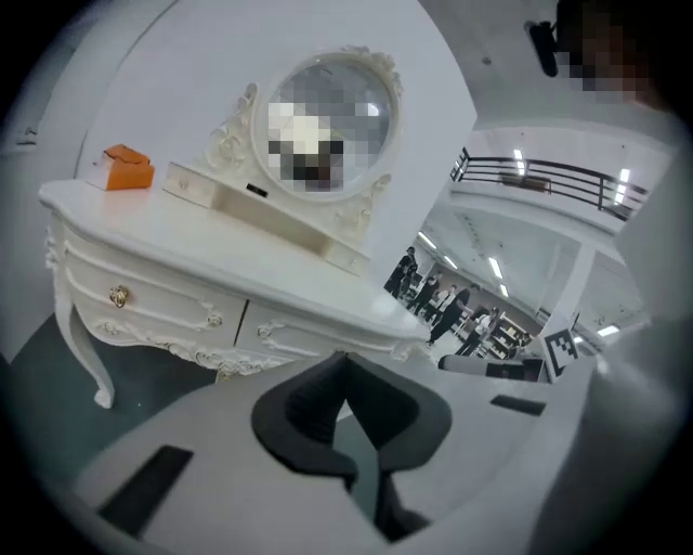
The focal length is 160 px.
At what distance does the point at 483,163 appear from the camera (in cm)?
247.5

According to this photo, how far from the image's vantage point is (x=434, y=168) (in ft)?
2.242

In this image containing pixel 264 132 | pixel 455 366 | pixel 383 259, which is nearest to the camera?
pixel 455 366

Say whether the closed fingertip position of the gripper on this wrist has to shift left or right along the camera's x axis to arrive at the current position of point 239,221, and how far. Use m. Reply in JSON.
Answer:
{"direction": "left", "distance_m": 0.319}

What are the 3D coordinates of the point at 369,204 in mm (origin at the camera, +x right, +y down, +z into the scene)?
(97, -294, 636)

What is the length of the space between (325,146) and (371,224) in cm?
36.3

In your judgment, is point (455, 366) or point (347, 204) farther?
point (347, 204)

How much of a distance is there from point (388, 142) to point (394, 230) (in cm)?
39.0

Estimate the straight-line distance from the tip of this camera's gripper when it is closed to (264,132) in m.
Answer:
0.656

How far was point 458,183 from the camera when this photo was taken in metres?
2.376

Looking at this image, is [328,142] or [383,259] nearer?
[328,142]

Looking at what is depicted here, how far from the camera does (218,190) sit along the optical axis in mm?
346

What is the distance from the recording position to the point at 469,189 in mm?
2310

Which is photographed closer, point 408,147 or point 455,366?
point 455,366

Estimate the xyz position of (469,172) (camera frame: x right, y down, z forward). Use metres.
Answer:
(2.690, -2.256, 2.726)

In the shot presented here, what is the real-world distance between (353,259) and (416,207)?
45.4 cm

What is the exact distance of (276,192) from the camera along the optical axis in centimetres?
49.2

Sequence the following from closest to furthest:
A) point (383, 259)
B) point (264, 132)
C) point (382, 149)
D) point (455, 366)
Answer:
1. point (455, 366)
2. point (264, 132)
3. point (382, 149)
4. point (383, 259)

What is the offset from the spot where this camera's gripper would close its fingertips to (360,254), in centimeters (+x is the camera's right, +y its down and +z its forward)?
(4.3, -13.3, 48.3)

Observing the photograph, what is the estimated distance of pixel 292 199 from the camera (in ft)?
1.724

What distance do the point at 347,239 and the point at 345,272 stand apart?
0.530 feet

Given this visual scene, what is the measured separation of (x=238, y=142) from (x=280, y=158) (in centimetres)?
15.0

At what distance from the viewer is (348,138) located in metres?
0.518

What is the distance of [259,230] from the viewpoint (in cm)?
44.9

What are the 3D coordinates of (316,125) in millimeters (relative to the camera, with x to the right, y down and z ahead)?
(-106, -543, 461)

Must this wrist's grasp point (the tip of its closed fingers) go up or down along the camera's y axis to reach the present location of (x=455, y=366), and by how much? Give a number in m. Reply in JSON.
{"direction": "down", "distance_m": 0.066}

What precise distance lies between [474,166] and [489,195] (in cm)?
128.9
